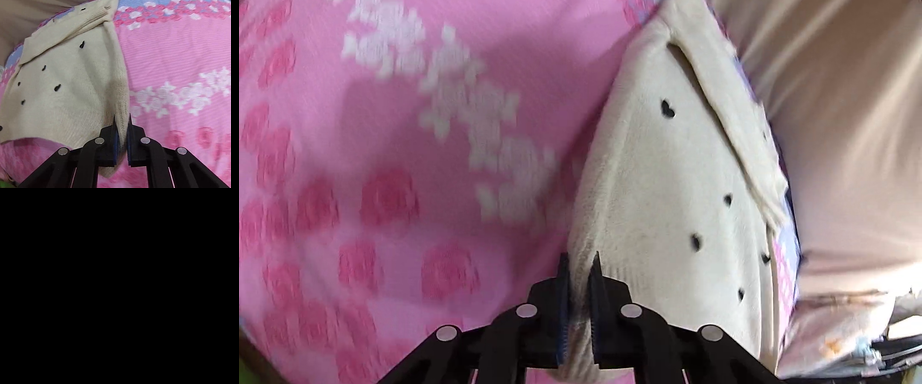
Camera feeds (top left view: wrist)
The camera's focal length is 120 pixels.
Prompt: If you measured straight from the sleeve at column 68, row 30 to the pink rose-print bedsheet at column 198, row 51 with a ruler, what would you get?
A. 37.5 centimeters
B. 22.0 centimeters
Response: A. 37.5 centimeters

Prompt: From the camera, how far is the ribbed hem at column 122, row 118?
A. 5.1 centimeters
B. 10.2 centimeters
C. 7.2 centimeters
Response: B. 10.2 centimeters

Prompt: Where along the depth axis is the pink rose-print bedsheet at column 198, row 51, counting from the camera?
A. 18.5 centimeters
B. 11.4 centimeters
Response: A. 18.5 centimeters

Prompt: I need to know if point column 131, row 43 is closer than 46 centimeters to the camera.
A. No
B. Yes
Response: B. Yes

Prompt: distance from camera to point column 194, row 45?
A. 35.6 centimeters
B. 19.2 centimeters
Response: B. 19.2 centimeters

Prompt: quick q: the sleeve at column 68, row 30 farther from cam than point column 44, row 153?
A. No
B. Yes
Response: B. Yes

